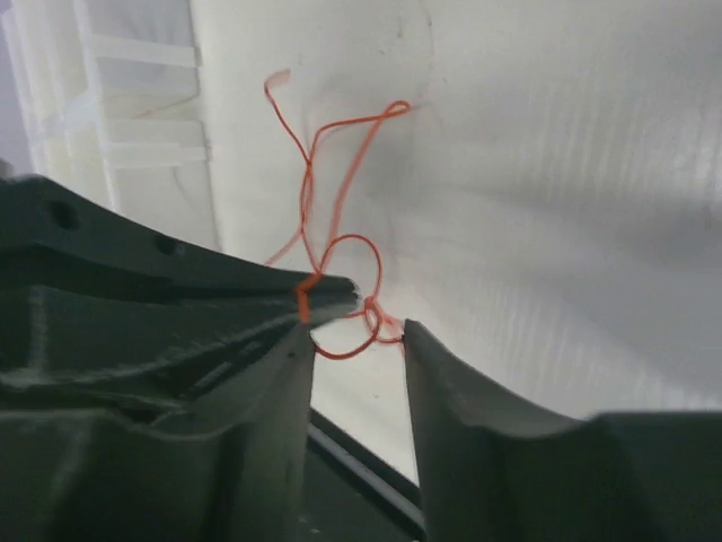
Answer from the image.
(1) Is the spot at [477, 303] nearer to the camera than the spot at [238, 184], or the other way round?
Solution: I'd say the spot at [477, 303].
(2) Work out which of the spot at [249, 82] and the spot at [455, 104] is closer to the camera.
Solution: The spot at [455, 104] is closest.
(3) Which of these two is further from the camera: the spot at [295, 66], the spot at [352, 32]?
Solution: Looks like the spot at [295, 66].
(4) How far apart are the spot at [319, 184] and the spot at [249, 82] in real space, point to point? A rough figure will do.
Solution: Estimated: 97 millimetres.
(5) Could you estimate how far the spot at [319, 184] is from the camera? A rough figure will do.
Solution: The depth is 259 millimetres.
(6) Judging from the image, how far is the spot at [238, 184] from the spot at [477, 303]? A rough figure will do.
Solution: I'd say 217 millimetres.
